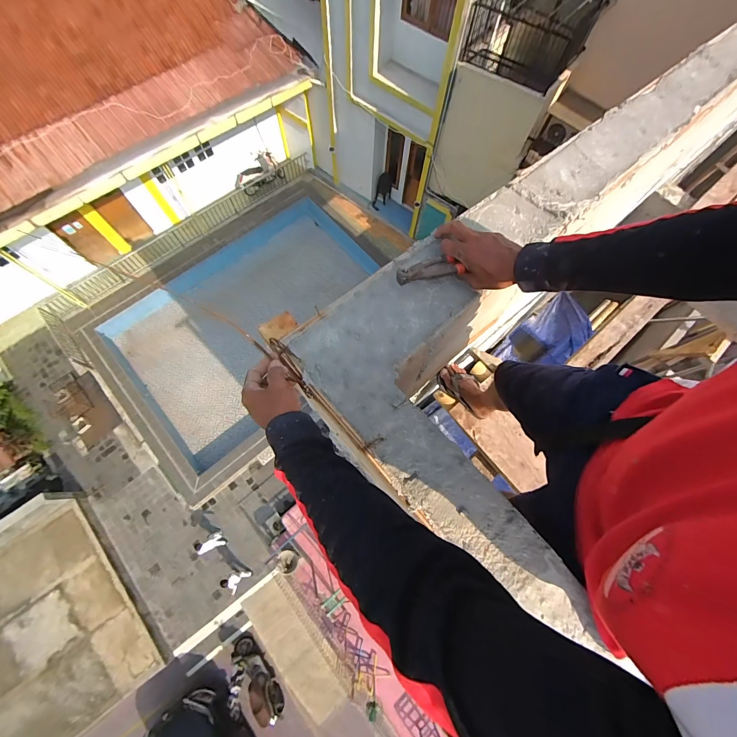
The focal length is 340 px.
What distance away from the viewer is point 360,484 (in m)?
0.38

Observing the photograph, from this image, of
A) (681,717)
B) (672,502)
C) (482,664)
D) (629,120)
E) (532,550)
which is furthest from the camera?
(629,120)

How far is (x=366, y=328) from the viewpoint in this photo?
55.0cm

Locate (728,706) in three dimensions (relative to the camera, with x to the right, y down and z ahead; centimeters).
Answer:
(14.3, 13.4, 13.4)

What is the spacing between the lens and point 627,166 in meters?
0.68

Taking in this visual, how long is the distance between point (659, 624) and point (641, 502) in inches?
4.90

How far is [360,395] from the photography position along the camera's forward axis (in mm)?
514

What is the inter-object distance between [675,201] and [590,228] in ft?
1.25

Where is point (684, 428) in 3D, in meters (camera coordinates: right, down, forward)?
(0.263, 0.050, 0.281)

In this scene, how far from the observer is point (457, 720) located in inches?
8.12

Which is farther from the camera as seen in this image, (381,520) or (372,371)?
(372,371)

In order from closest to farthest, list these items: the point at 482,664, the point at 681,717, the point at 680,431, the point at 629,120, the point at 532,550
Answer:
the point at 681,717
the point at 482,664
the point at 680,431
the point at 532,550
the point at 629,120

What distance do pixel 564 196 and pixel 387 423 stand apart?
1.804ft

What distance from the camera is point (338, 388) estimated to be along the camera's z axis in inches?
20.37

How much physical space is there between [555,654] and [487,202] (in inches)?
25.65

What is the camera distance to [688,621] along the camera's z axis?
0.549ft

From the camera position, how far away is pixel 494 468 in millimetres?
1226

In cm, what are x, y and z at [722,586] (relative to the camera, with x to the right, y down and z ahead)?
(17.3, 10.7, 16.5)

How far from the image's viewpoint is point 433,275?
1.771ft

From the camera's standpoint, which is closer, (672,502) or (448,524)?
(672,502)

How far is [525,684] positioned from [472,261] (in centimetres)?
49.0

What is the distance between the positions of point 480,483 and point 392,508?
0.17 meters
